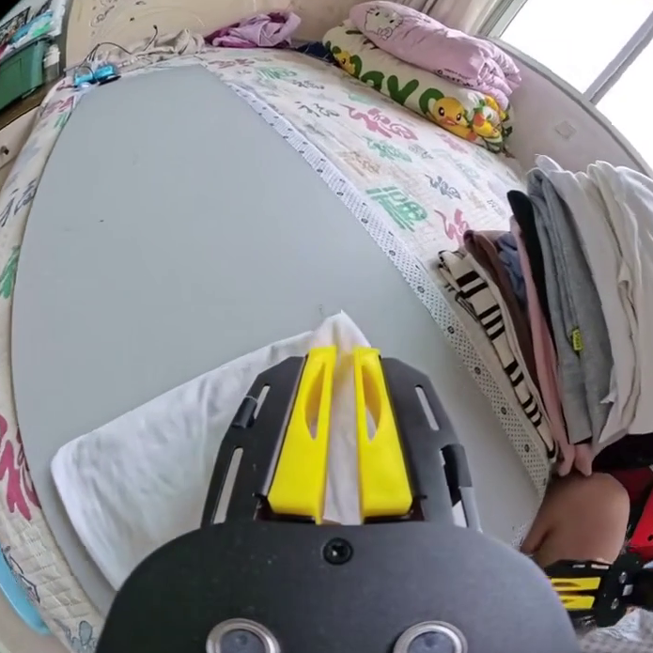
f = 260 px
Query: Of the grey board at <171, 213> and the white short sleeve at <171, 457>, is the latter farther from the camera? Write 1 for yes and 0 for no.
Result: 0
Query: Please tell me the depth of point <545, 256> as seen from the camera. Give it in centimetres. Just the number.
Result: 25.9
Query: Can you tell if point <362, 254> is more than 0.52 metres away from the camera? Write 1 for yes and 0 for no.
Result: 0
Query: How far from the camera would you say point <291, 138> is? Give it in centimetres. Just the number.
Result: 41.2
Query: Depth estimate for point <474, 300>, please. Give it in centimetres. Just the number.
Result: 33.2
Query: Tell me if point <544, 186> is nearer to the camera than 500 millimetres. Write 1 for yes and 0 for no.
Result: 1
